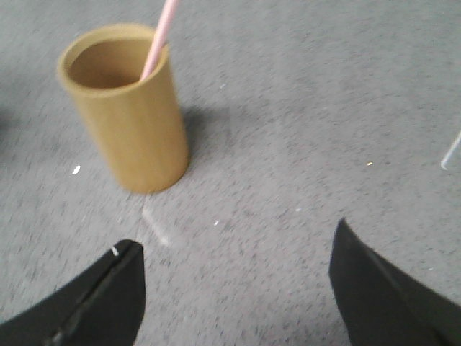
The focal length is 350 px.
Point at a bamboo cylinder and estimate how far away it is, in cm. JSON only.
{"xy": [132, 122], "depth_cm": 26.9}
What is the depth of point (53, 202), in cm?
35.3
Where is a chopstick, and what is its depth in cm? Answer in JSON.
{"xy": [160, 40], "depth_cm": 26.3}
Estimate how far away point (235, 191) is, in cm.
34.5
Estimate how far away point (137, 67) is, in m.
0.311
